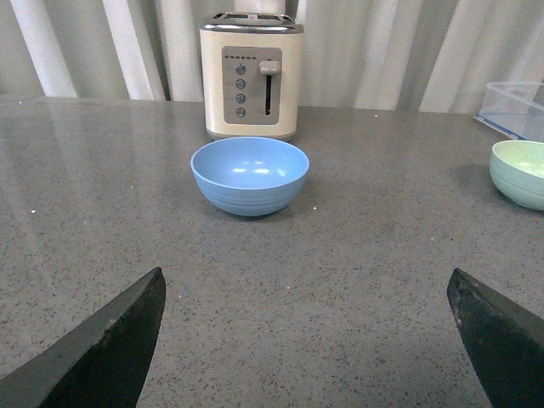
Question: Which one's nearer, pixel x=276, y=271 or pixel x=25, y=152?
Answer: pixel x=276, y=271

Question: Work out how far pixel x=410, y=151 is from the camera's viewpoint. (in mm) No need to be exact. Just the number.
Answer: 574

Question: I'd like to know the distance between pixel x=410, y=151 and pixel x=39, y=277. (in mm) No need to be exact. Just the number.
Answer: 544

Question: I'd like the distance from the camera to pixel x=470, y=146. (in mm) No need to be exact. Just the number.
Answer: 612

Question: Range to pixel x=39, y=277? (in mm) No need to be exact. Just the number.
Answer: 296

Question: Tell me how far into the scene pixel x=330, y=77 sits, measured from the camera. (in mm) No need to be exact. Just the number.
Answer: 739

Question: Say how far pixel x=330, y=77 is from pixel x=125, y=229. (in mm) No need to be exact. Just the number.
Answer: 566

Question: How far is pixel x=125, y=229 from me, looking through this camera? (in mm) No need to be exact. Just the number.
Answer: 359

